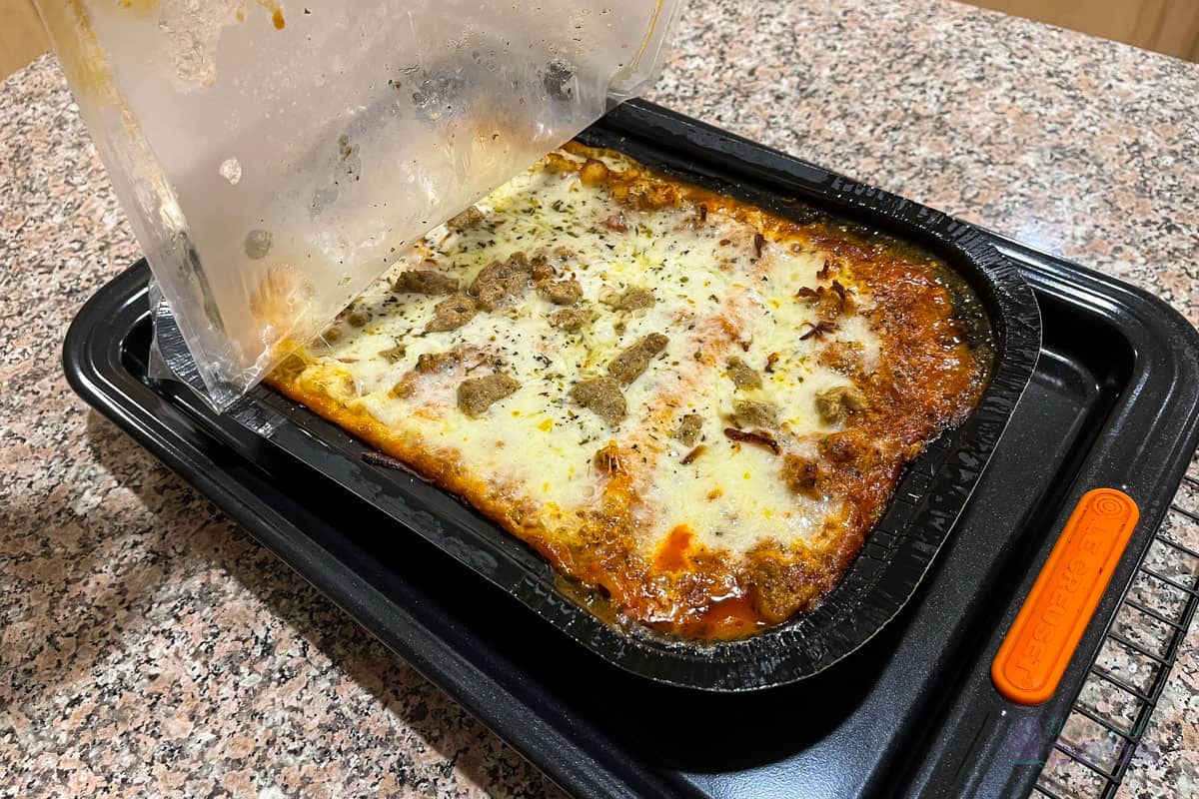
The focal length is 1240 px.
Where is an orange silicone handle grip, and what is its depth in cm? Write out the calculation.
Location: (1065, 596)
Endpoints: (1009, 700), (1120, 491)
Apparent size = sqrt((1120 - 1009)^2 + (700 - 491)^2) = 237 px
Actual size: about 7.6 cm
Depth = focal length * actual size / apparent size = 1240 * 7.6 / 237 = 39.8 cm
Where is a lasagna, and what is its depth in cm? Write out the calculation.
Location: (657, 383)
Endpoints: (304, 347), (957, 418)
Apparent size = sqrt((957 - 304)^2 + (418 - 347)^2) = 657 px
Actual size: about 24.3 cm
Depth = focal length * actual size / apparent size = 1240 * 24.3 / 657 = 45.9 cm
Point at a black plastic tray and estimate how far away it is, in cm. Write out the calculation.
Location: (891, 533)
Endpoints: (232, 443), (1035, 330)
Apparent size = sqrt((1035 - 232)^2 + (443 - 330)^2) = 811 px
Actual size: about 27.2 cm
Depth = focal length * actual size / apparent size = 1240 * 27.2 / 811 = 41.6 cm
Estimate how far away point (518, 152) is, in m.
0.50
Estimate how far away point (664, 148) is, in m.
0.55
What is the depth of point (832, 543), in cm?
41.1
